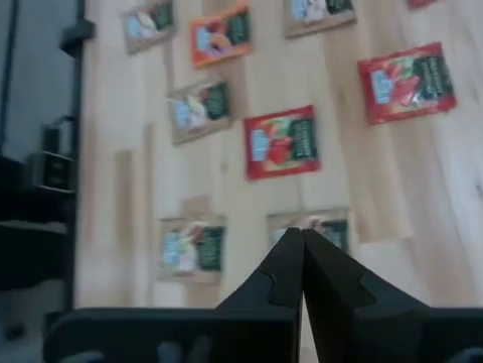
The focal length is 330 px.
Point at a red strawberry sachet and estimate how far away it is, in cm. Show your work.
Pixel: (408, 90)
Endpoints: (364, 92), (448, 75)
Span in pixels = sqrt((448 - 364)^2 + (92 - 75)^2) = 86 px
Physical span ≈ 7.4 cm
Depth = focal length * physical span / span in pixels = 330 * 7.4 / 86 = 28.4 cm
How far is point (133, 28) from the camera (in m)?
0.431
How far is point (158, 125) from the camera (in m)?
0.382
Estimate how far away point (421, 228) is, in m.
0.271
